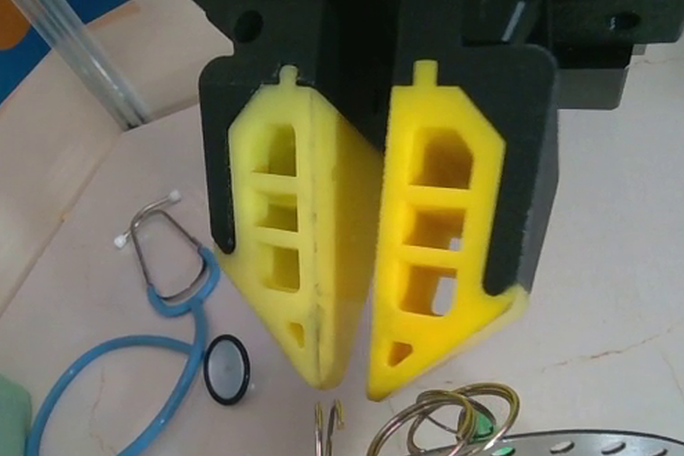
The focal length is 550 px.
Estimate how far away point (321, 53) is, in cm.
9.7
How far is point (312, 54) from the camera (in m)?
0.096
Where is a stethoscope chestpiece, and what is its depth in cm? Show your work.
Pixel: (225, 358)
Edge pixels: (226, 335), (226, 405)
Apparent span = 405 - 335 = 70 px
True span ≈ 4.5 cm
Distance from the camera = focal length × true span / apparent span = 550 × 4.5 / 70 = 35.4 cm
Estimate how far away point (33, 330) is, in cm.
54.0
